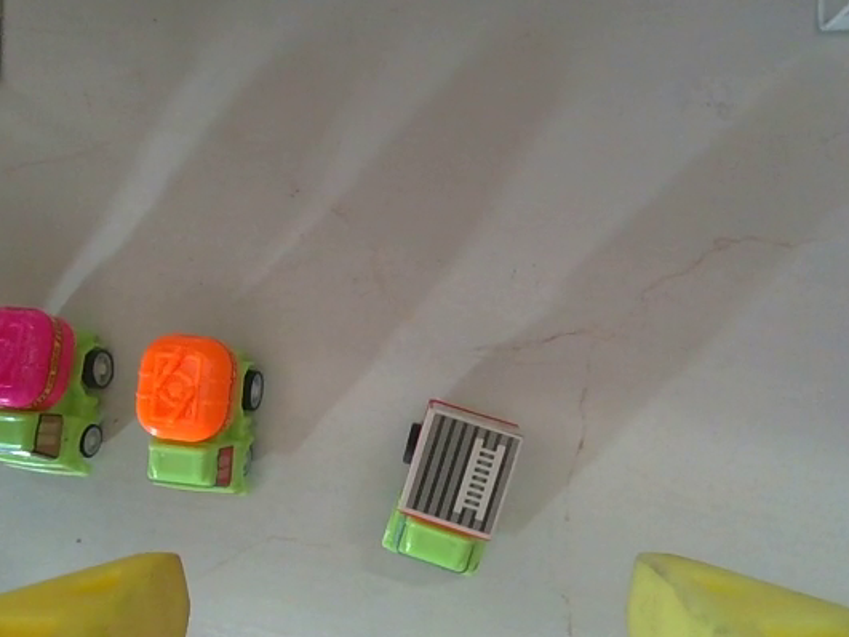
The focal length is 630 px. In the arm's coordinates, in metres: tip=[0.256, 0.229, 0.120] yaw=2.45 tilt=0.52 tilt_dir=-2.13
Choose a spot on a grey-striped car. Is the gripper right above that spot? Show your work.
Grey-striped car: at (459, 487)
Going straight down, the gripper lands at: (428, 505)
Gap right in the image: about 0.008 m
Gap up in the image: about 0.004 m
Image right, in the arm's axes = (cos(yaw), sin(yaw)) = (cos(2.45), sin(2.45)) = (-0.770, 0.638)
Image up, in the arm's axes = (-sin(yaw), cos(yaw)) = (-0.638, -0.770)
Move = gap right * image right + gap up * image up = 0.008 * (-0.770, 0.638) + 0.004 * (-0.638, -0.770) = (-0.009, 0.002) m
Goal = tip + move = (0.256, 0.229) + (-0.009, 0.002) = (0.247, 0.231) m
Length of the move = sqrt((-0.009)^2 + 0.002^2) = 0.009 m
Lined up (within 0.02 m)? 0.009 < 0.02, so yes
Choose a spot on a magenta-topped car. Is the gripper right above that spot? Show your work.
Magenta-topped car: at (37, 391)
Going straight down, the gripper lands at: (428, 505)
Gap right in the image: about -0.112 m
Gap up in the image: about 0.029 m
Image right, in the arm's axes = (cos(yaw), sin(yaw)) = (cos(2.45), sin(2.45)) = (-0.770, 0.638)
Image up, in the arm's axes = (-sin(yaw), cos(yaw)) = (-0.638, -0.770)
Move = gap right * image right + gap up * image up = -0.112 * (-0.770, 0.638) + 0.029 * (-0.638, -0.770) = (0.068, -0.094) m
Goal = tip + move = (0.256, 0.229) + (0.068, -0.094) = (0.324, 0.135) m
Length of the move = sqrt(0.068^2 + (-0.094)^2) = 0.116 m
Lined up (within 0.02 m)? 0.116 >= 0.02, so no
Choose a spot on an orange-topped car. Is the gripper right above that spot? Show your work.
Orange-topped car: at (197, 412)
Going straight down, the gripper lands at: (428, 505)
Gap right in the image: about -0.062 m
Gap up in the image: about 0.024 m
Image right, in the arm's axes = (cos(yaw), sin(yaw)) = (cos(2.45), sin(2.45)) = (-0.770, 0.638)
Image up, in the arm's axes = (-sin(yaw), cos(yaw)) = (-0.638, -0.770)
Move = gap right * image right + gap up * image up = -0.062 * (-0.770, 0.638) + 0.024 * (-0.638, -0.770) = (0.032, -0.058) m
Goal = tip + move = (0.256, 0.229) + (0.032, -0.058) = (0.288, 0.171) m
Length of the move = sqrt(0.032^2 + (-0.058)^2) = 0.066 m
Lined up (within 0.02 m)? 0.066 >= 0.02, so no
